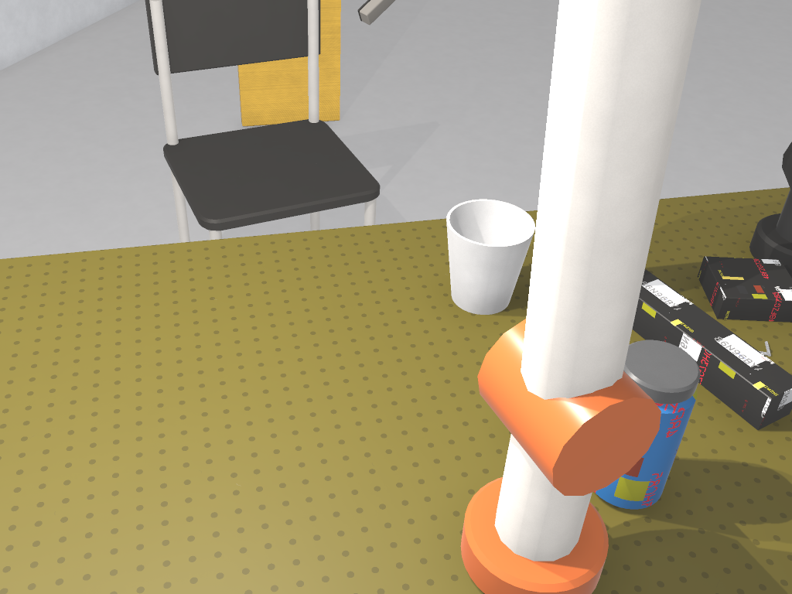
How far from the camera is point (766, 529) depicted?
2.171ft

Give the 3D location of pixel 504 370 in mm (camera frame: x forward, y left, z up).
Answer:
(527, -68, -46)

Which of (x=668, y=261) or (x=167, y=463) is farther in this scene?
(x=668, y=261)

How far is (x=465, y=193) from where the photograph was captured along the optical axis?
292.1 centimetres

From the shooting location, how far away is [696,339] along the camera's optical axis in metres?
0.784

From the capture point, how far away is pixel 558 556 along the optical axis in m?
0.587

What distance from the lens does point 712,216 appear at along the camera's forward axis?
1.042 meters

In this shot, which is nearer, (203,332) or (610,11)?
(610,11)

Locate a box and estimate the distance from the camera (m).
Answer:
[747, 288], 0.872 m

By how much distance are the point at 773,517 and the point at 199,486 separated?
1.496ft

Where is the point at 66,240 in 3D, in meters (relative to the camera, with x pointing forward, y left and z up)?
(2.575, 1.006, 0.171)

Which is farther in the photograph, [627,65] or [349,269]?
[349,269]

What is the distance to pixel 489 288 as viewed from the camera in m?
0.836

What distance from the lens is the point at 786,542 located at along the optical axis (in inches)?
25.69

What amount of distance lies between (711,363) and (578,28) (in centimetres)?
49.1

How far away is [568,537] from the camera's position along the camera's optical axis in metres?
0.577

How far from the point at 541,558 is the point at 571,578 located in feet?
0.076

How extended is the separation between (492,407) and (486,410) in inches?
8.11
